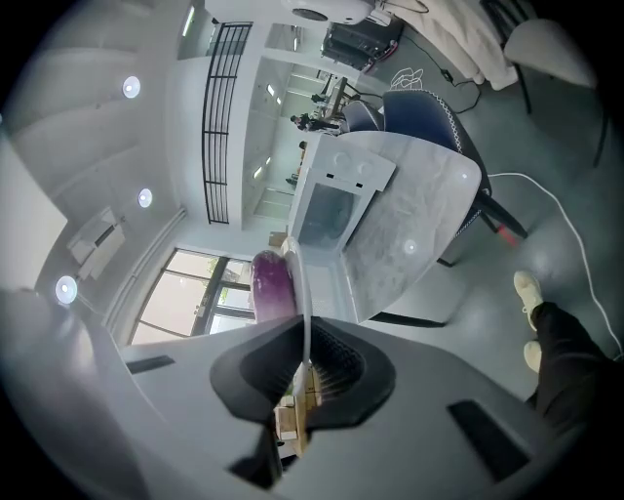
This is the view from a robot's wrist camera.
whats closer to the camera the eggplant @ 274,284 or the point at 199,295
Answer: the eggplant @ 274,284
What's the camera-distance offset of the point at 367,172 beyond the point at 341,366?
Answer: 323 mm
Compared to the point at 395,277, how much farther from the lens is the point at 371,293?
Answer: 76 mm
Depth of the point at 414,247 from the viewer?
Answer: 318 mm
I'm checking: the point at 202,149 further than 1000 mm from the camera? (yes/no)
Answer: yes
